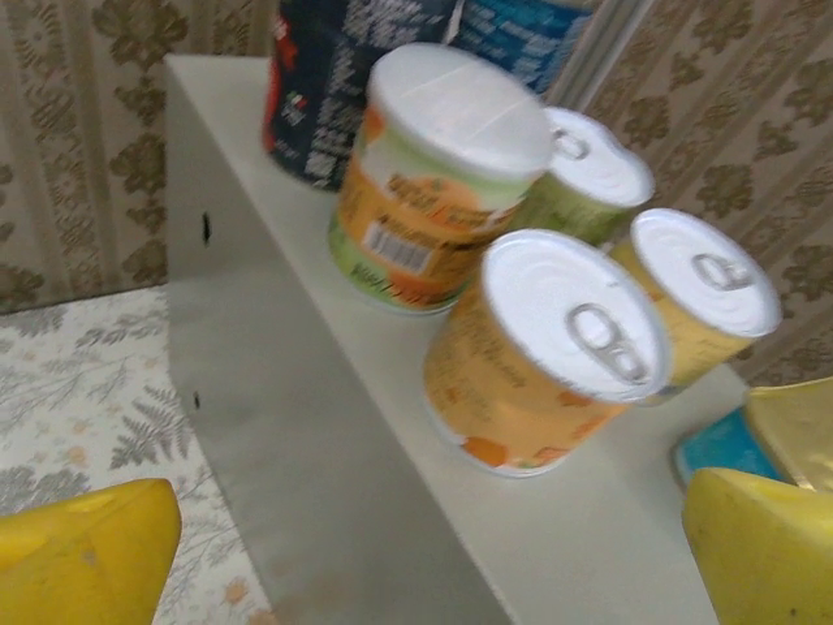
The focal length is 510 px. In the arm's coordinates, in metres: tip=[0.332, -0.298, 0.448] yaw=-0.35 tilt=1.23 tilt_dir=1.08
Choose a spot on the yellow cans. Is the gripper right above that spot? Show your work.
Yellow cans: pixel (544, 350)
Going straight down, the gripper lands at: (334, 604)
Offset right in the image ≈ 0.045 m
Offset up in the image ≈ 0.060 m
Image right, in the arm's axes = (cos(yaw), sin(yaw)) = (cos(-0.35), sin(-0.35)) = (0.939, -0.343)
Image up, in the arm's axes = (-sin(yaw), cos(yaw)) = (0.343, 0.939)
Move = offset right × image right + offset up × image up = 0.045 × (0.939, -0.343) + 0.060 × (0.343, 0.939) = (0.063, 0.041) m
Goal = tip + move = (0.332, -0.298) + (0.063, 0.041) = (0.395, -0.257) m
Length of the move = √(0.063² + 0.041²) = 0.075 m
Lined up (within 0.02 m)? 0.075 ≥ 0.02, so no
